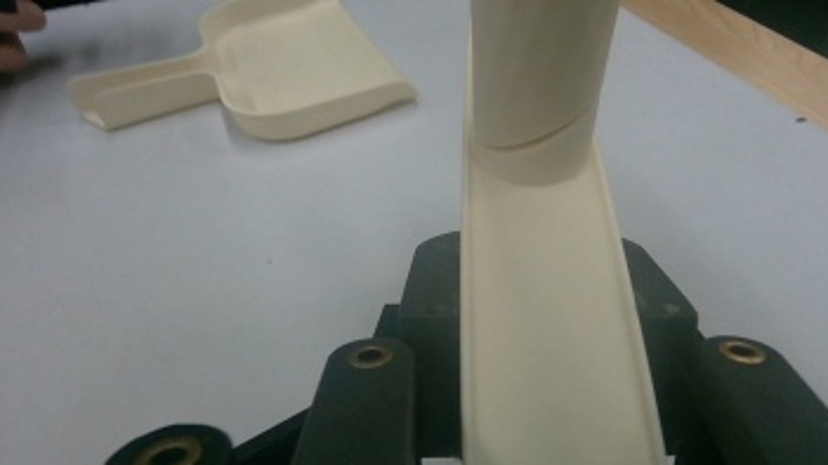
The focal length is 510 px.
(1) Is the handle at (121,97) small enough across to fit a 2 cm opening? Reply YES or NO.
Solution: NO
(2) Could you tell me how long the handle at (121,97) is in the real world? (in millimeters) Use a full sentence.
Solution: In real life, the handle at (121,97) is about 81 mm long.
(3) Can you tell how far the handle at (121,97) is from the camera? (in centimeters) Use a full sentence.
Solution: From the viewpoint of this photo, the handle at (121,97) is 29.5 cm away.
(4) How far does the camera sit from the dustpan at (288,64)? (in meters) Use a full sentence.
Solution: The range from the camera to the dustpan at (288,64) is 0.342 m.
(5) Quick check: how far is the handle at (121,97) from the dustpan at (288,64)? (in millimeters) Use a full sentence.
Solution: A string stretched from the handle at (121,97) to the dustpan at (288,64) would measure 100 mm.
